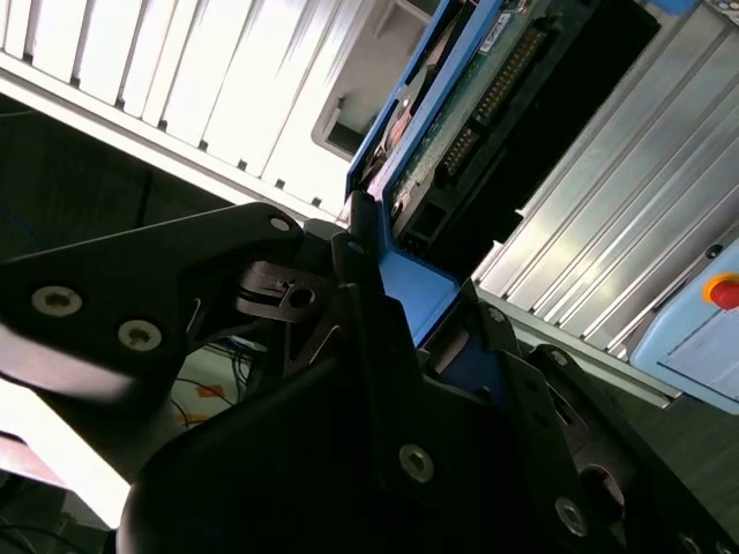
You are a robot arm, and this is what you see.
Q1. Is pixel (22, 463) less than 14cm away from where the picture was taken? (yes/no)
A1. Yes

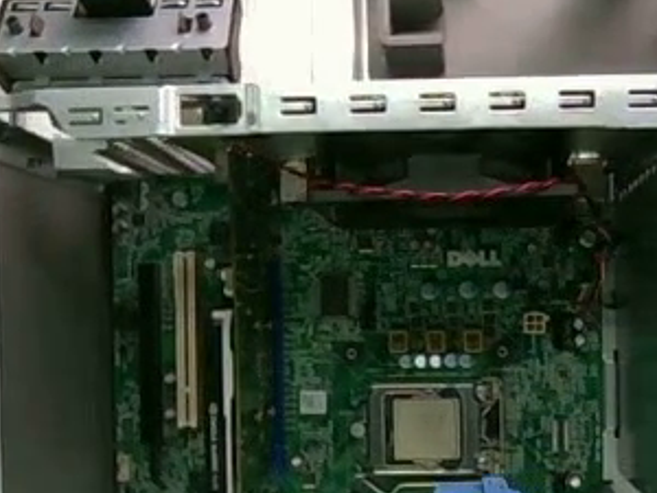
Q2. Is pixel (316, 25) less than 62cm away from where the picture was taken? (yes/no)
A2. Yes

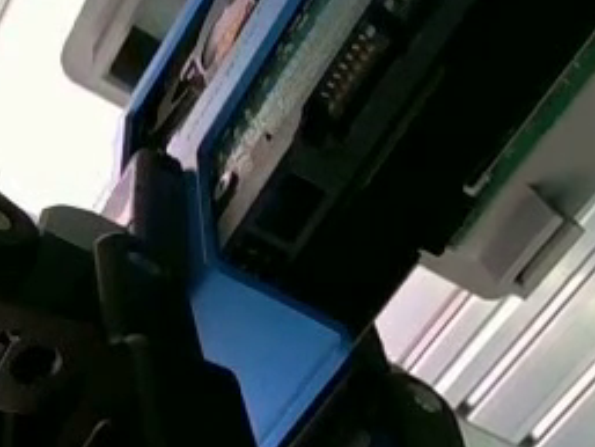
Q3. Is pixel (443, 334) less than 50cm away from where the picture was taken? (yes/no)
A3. Yes

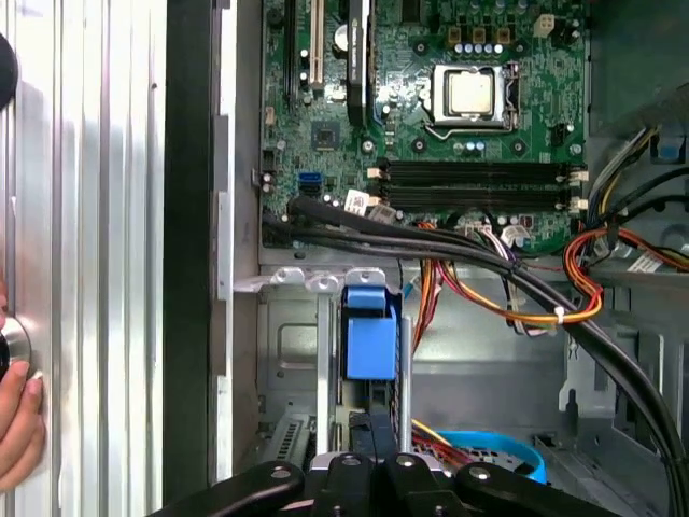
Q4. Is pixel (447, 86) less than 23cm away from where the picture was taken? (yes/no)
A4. No

